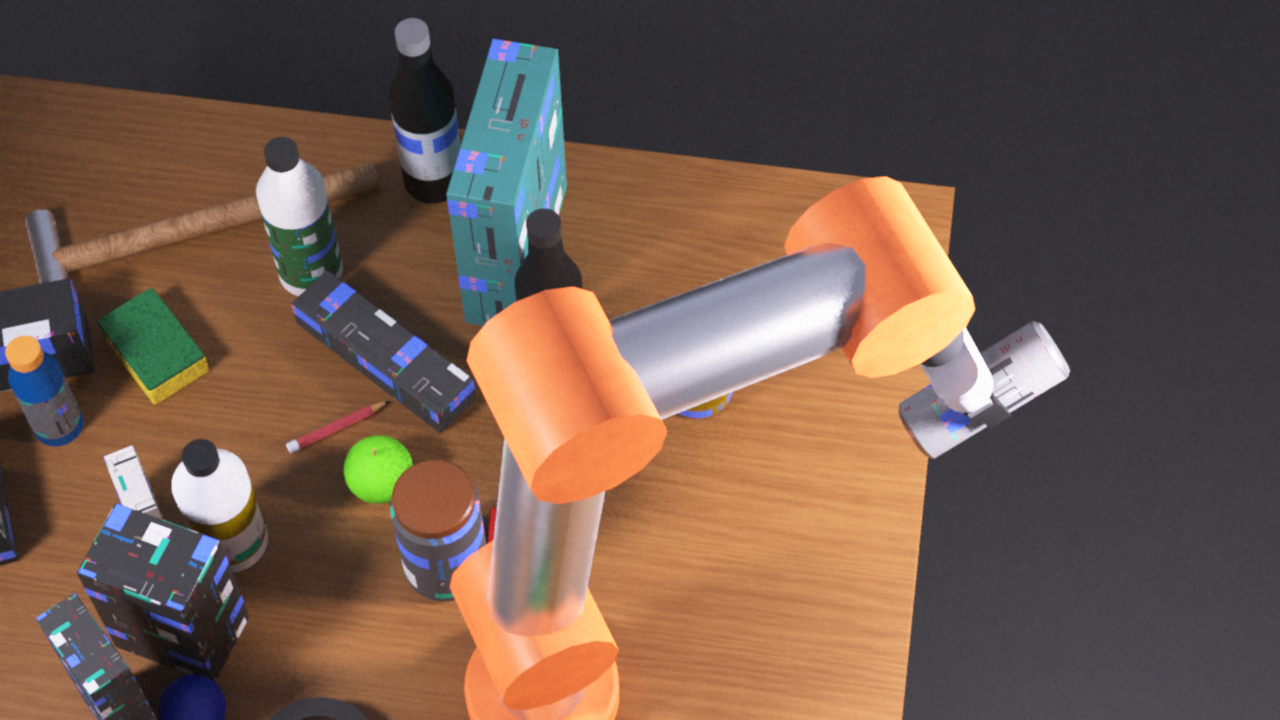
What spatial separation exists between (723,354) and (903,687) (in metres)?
0.529

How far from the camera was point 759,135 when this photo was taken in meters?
3.076

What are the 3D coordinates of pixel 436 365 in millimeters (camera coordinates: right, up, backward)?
(-186, -5, -2098)

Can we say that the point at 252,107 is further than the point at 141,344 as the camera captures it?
Yes

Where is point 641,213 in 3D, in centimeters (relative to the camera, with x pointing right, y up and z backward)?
(0.1, 14.2, -222.5)

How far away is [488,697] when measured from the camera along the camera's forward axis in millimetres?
1940

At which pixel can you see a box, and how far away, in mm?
(384,351), 2106 mm

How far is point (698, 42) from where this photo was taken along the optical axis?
315.5cm

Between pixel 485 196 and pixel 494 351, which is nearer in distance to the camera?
pixel 494 351

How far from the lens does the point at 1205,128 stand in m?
3.075

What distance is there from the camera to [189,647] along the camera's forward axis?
6.309 feet

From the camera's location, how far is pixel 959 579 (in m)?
2.748

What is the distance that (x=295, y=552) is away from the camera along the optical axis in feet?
6.718

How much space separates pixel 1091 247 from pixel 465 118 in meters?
0.850

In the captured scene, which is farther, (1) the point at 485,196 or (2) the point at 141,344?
(2) the point at 141,344

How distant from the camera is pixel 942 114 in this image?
10.138 feet

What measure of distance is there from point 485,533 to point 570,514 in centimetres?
45.4

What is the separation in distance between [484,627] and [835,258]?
0.421m
